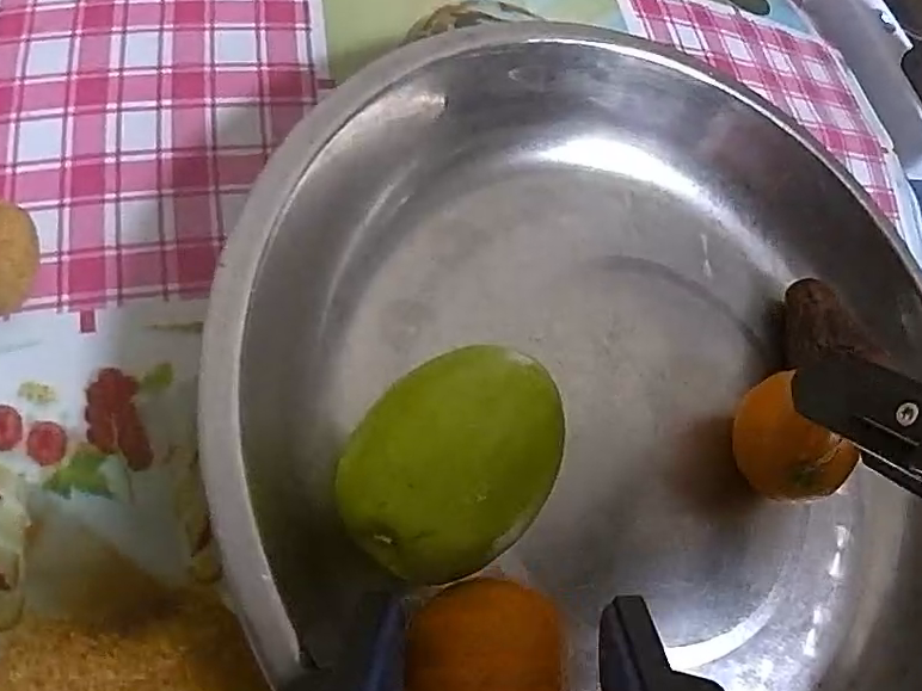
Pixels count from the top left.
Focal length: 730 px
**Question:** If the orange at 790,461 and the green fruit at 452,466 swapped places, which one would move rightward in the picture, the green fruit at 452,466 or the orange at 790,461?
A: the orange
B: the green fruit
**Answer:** B

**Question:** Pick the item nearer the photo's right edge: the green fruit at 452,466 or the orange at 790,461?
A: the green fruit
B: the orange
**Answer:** B

